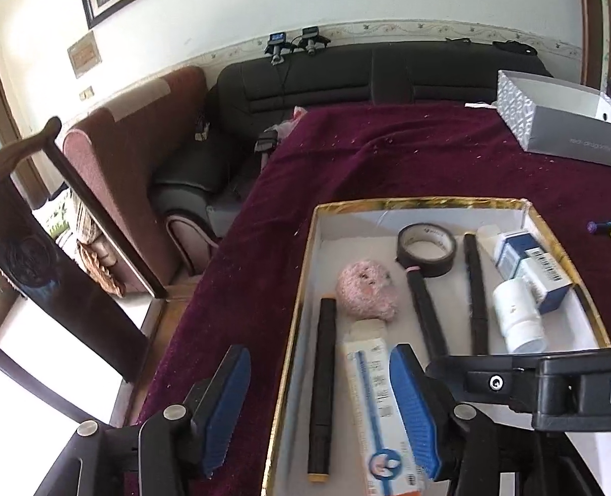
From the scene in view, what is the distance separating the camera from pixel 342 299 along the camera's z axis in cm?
23.2

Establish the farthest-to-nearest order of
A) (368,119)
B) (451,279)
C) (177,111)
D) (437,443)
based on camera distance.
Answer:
1. (177,111)
2. (368,119)
3. (451,279)
4. (437,443)

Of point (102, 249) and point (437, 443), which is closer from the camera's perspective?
point (437, 443)

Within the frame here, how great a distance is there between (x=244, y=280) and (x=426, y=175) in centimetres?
28.1

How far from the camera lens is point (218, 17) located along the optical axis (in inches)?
53.66

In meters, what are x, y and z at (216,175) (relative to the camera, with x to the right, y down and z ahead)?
(-0.373, -0.309, 1.245)

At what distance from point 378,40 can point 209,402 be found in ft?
5.838

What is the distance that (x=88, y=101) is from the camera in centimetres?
172.5

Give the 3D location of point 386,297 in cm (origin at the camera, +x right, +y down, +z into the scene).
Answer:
(6.1, 3.7, 22.6)

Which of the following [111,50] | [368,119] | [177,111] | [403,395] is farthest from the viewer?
[111,50]

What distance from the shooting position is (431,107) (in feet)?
2.057

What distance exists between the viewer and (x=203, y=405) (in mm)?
77

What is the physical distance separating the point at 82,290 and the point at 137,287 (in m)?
1.034

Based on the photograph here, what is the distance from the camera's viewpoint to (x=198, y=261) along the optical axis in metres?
1.445

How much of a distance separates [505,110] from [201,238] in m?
1.238

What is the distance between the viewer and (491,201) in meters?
0.274

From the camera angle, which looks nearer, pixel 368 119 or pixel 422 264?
pixel 422 264

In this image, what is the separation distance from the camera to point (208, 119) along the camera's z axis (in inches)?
60.26

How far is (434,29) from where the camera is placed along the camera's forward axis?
4.100 feet

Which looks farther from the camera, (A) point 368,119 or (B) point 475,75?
(B) point 475,75

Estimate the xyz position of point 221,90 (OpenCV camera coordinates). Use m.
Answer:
(-0.447, -0.837, 1.449)

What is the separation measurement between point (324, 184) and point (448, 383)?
1.121 ft

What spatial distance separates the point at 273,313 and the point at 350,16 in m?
1.677
